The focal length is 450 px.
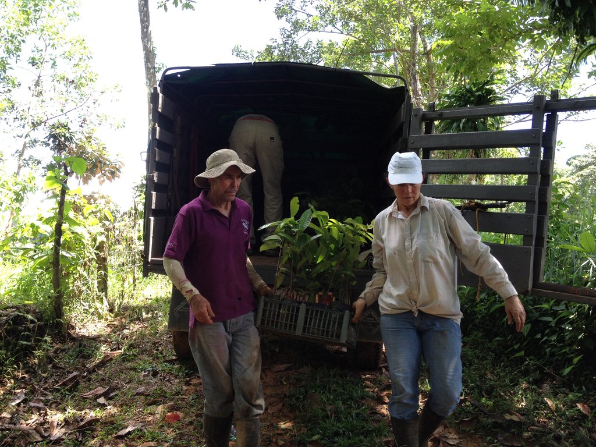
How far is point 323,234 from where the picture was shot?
2.98 metres

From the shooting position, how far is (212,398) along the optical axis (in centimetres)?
261

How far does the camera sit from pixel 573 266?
14.5 ft

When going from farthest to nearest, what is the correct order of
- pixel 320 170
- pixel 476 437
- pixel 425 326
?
pixel 320 170 > pixel 476 437 > pixel 425 326

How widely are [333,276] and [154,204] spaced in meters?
2.05

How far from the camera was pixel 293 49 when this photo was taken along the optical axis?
15750 millimetres

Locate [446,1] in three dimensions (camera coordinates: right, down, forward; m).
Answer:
(2.57, -3.86, 7.78)

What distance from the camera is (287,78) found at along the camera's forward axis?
4.98 m

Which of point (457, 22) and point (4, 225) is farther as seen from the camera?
point (4, 225)

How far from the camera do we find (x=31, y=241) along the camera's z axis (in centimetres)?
523

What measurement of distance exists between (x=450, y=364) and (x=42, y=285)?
4690 millimetres

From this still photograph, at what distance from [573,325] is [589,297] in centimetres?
101

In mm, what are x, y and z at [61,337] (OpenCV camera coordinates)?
(-2592, 1246, 4906)

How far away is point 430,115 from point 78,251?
4.15m

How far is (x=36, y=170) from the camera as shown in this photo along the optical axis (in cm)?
1673

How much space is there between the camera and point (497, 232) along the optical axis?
3.38 m

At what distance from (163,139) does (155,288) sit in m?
3.32

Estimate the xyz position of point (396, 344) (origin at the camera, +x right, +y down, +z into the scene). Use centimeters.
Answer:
(55, 68, 252)

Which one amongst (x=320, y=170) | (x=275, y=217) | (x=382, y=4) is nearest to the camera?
(x=275, y=217)

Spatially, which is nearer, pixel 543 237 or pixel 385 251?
pixel 385 251

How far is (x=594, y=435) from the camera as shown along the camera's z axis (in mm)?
3150

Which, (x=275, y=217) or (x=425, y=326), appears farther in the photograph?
(x=275, y=217)

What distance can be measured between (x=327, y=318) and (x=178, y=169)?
2.92 m
